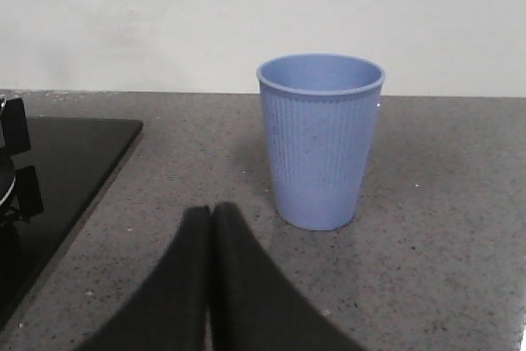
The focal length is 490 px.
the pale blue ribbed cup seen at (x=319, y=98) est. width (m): 0.065
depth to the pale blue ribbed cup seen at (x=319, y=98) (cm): 28.5
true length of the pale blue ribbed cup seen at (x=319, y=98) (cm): 12.3
